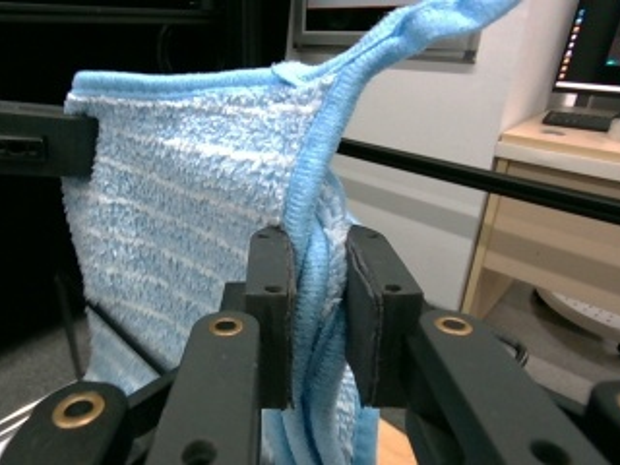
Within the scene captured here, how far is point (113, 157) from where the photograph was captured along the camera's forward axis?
0.517 ft

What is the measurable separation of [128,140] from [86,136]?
0.021m

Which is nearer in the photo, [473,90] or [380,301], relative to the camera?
[380,301]

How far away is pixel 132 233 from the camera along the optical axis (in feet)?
0.526

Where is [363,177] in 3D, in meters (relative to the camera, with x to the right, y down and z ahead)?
(0.181, -0.191, 1.480)

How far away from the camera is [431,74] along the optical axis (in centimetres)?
122.0

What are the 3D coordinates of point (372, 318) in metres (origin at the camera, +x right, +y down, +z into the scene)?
(0.011, 0.016, 0.078)

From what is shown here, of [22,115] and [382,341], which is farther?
[22,115]

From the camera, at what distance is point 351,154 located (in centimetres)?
114.6

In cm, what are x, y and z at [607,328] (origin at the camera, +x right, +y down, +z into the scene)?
(98.5, 32.0, 147.1)

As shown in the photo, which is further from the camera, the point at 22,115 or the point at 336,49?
the point at 336,49

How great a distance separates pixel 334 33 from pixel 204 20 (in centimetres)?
41.1

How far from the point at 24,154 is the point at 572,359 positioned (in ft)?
5.533

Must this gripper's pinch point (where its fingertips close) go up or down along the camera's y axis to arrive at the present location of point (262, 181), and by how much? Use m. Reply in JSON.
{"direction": "up", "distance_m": 0.019}

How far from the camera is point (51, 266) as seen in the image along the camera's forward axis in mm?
1314

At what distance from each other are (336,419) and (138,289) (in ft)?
0.349

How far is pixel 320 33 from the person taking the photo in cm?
138.2

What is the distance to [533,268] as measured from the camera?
49.69 inches

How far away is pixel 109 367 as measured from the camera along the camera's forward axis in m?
0.182

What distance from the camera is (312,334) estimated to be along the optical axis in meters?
0.092

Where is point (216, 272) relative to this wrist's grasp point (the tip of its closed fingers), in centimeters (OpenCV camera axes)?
(-3.0, 0.6, 1.8)

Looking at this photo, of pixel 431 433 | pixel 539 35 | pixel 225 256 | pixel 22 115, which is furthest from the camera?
pixel 539 35

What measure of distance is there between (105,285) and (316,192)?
12.4 centimetres

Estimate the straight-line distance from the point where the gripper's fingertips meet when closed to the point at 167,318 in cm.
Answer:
7.7

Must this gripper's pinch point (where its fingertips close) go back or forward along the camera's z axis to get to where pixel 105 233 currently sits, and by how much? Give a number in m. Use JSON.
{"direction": "forward", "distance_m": 0.054}

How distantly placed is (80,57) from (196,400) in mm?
1278

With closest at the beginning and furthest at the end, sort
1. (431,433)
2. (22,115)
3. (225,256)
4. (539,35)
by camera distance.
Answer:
(431,433) < (225,256) < (22,115) < (539,35)
